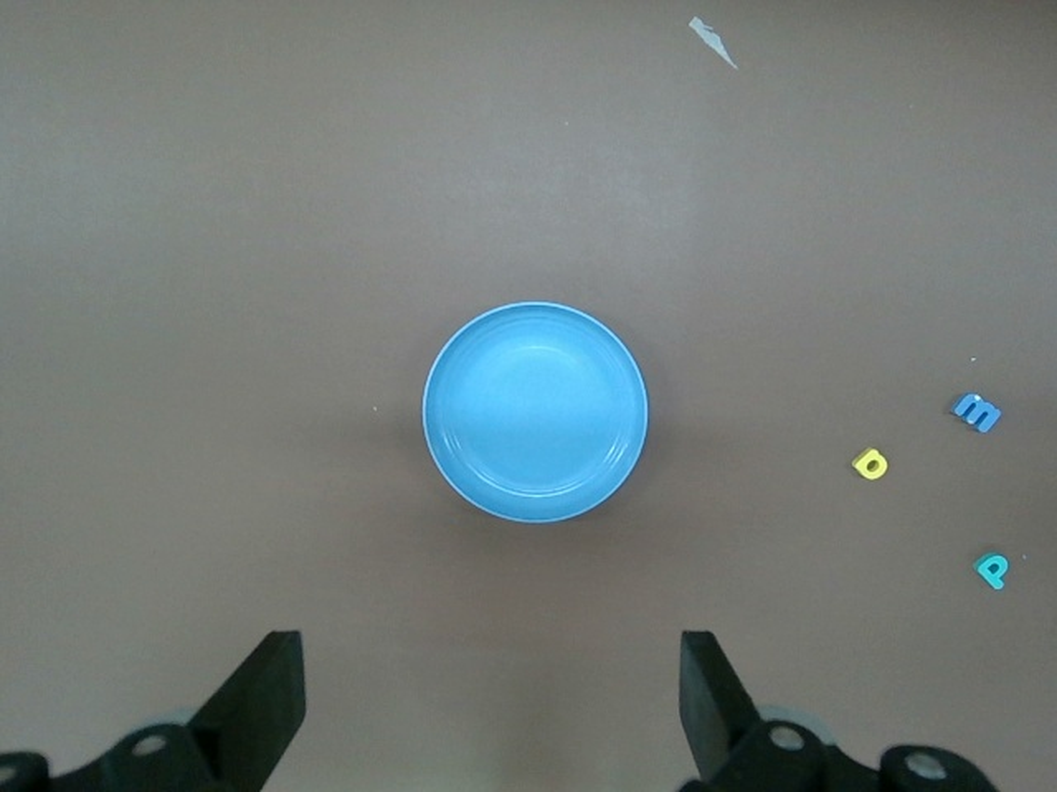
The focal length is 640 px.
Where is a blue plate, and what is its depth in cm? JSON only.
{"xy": [534, 403], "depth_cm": 57.8}
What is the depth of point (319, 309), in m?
0.579
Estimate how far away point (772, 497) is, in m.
0.590
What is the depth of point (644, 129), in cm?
54.4
